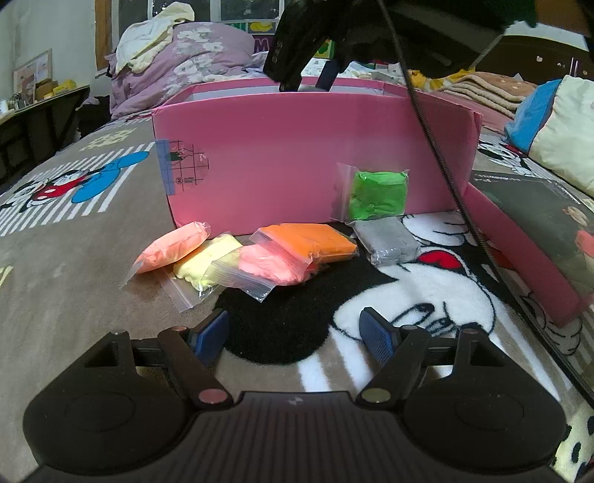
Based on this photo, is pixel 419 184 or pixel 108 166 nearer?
pixel 419 184

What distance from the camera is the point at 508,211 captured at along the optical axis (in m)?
0.204

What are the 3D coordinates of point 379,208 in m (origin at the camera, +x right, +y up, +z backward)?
(0.068, 0.030, -0.214)

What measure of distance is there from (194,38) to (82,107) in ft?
2.439

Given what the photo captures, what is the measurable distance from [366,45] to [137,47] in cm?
116.4

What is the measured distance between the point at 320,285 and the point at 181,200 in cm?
11.5

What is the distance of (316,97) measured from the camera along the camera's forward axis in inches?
6.44

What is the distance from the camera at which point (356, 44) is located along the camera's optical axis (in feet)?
0.622

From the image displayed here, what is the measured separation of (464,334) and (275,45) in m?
0.235

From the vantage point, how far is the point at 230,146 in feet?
0.567

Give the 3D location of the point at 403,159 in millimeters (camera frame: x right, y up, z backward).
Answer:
(88, 71, -206)

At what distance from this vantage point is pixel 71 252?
193 millimetres

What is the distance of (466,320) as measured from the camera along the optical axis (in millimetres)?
149

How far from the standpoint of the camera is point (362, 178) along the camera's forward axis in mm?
198

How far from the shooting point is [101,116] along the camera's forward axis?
108.6cm

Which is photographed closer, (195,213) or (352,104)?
(352,104)

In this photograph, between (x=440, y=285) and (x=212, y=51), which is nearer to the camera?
(x=440, y=285)

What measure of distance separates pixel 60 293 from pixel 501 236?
376 mm

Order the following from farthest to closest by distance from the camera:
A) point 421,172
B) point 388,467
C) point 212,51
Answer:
point 212,51 → point 421,172 → point 388,467

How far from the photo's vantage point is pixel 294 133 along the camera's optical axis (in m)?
0.176

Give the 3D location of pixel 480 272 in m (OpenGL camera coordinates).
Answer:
(0.146, -0.020, -0.182)

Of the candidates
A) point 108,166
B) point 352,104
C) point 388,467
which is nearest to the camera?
point 388,467

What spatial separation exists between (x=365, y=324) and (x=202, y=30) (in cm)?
141.7
